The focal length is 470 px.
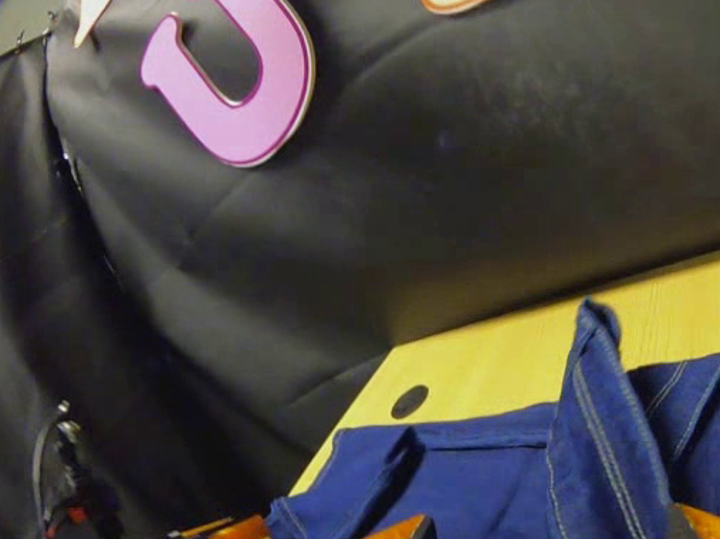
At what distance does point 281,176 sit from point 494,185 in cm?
24.6

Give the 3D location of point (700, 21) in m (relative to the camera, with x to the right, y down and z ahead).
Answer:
(0.216, -0.228, 0.224)

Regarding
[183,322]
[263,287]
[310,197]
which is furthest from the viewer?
[183,322]

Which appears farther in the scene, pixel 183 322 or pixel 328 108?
pixel 183 322

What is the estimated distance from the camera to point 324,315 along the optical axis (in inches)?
25.07

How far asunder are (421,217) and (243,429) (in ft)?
2.394

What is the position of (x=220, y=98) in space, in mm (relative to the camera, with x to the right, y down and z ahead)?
(-190, -231, 505)

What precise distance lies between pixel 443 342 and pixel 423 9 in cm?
43.2

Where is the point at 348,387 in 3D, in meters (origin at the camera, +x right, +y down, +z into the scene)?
(-0.025, 0.208, 0.710)

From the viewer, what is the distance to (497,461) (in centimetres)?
29.2

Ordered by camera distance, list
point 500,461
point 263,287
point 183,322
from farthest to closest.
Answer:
point 183,322 → point 263,287 → point 500,461

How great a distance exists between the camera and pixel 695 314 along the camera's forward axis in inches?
11.60

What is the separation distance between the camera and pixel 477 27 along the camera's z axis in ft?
1.066

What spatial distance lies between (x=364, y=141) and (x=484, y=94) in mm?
131

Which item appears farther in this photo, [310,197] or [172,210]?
[172,210]

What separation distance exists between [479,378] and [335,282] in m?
0.231

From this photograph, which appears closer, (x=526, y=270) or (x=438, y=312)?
(x=526, y=270)

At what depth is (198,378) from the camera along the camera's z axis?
916mm

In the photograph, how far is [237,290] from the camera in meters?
0.691

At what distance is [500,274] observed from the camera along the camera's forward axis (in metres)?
0.459

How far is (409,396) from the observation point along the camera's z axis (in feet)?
1.665

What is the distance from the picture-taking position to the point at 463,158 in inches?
15.66

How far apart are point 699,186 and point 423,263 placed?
294 mm
